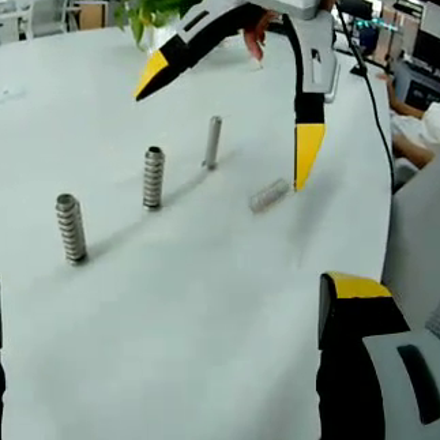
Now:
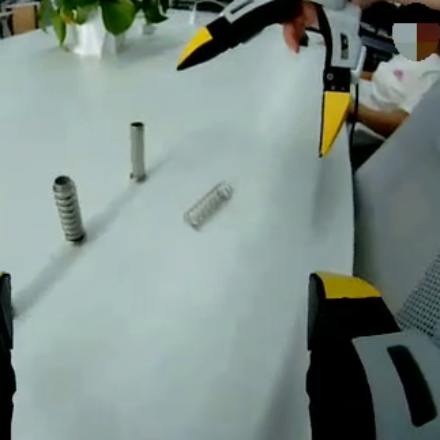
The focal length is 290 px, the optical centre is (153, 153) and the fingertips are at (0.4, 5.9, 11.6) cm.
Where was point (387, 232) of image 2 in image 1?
[416, 254]
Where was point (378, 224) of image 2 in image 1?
[407, 246]
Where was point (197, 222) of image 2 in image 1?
[258, 209]
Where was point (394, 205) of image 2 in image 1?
[423, 228]
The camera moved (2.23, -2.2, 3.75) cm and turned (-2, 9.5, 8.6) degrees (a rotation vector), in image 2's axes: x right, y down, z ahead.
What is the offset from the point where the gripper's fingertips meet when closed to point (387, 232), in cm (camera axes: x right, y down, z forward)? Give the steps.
Match in image 1: (416, 254)
Lens distortion: too large to triangulate
Depth by eye ≈ 18.5 cm
Right of the camera ≈ 20.6 cm
Down from the camera ≈ 6.9 cm
From the fingertips = (right, down, depth) - fingertips = (20.6, 6.9, 18.5) - (0.4, 5.9, 11.6) = (20.2, 1.0, 6.9) cm
Between the fingers? no
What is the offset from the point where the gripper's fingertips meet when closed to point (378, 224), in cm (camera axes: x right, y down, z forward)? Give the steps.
Match in image 1: (407, 246)
Lens distortion: too large to triangulate
Depth by eye ≈ 20.2 cm
Right of the camera ≈ 20.8 cm
Down from the camera ≈ 6.5 cm
From the fingertips = (right, down, depth) - fingertips = (20.8, 6.5, 20.2) - (0.4, 5.9, 11.6) = (20.4, 0.6, 8.6) cm
Between the fingers? no
